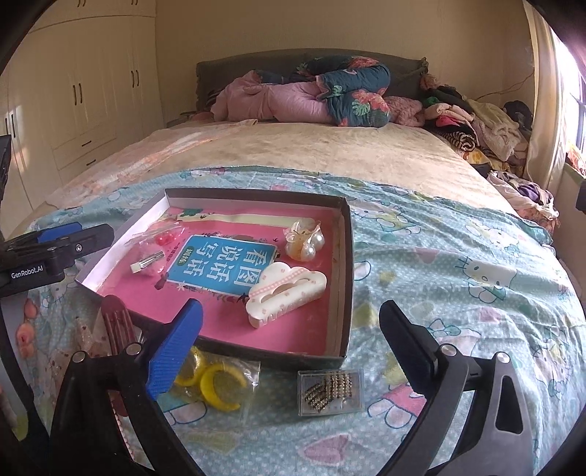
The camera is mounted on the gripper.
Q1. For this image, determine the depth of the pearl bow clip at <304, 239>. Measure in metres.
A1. Approximately 0.240 m.

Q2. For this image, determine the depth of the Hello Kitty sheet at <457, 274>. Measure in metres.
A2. Approximately 0.212 m.

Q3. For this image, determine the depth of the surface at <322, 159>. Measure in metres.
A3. Approximately 0.536 m.

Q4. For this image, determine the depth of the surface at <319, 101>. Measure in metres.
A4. Approximately 1.019 m.

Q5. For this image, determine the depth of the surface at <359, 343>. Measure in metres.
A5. Approximately 0.172 m.

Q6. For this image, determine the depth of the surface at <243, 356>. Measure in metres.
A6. Approximately 0.137 m.

